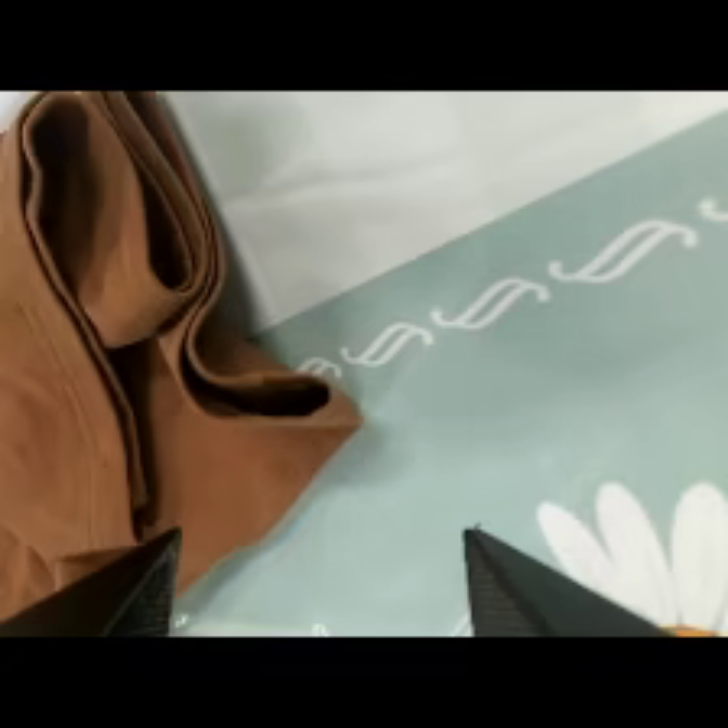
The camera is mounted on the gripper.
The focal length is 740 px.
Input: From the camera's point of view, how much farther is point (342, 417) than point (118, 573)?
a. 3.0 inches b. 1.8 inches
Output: a
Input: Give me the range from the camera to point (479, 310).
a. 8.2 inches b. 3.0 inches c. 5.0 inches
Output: a
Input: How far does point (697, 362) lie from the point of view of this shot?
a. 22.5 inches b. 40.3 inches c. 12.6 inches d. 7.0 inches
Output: d
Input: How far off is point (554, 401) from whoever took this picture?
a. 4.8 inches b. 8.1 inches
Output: b
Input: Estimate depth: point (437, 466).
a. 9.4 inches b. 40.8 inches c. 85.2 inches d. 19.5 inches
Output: a
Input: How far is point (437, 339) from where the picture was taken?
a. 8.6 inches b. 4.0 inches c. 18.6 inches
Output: a
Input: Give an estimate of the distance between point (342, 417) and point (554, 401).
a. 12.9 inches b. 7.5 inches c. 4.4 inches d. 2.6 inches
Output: d
